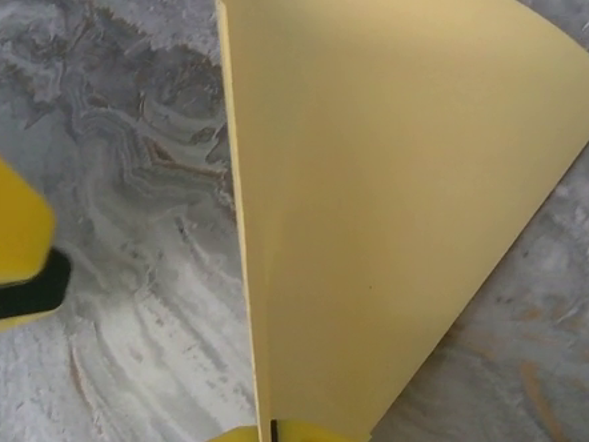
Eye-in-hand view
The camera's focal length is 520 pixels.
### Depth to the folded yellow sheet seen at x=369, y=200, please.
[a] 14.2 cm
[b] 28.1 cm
[a] 14.2 cm

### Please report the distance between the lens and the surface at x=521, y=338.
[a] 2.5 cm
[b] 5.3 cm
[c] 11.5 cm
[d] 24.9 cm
[c] 11.5 cm

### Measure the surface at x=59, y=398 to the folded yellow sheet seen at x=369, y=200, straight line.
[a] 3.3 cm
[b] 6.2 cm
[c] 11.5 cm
[c] 11.5 cm

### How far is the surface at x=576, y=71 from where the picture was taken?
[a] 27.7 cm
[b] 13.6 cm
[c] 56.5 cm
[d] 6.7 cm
[b] 13.6 cm

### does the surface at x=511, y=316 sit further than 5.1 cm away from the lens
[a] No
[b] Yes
[b] Yes

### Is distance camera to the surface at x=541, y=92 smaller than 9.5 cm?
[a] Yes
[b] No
[b] No

